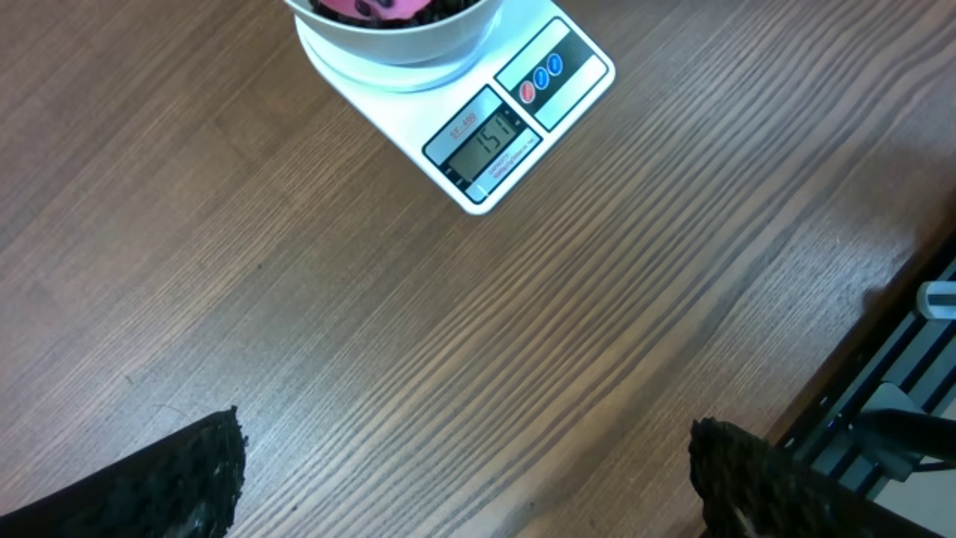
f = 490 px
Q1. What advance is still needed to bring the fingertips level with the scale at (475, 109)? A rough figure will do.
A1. around 11 inches

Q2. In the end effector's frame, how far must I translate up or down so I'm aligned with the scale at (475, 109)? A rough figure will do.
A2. up by 1 inch

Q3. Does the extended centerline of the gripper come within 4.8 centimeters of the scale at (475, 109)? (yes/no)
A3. yes

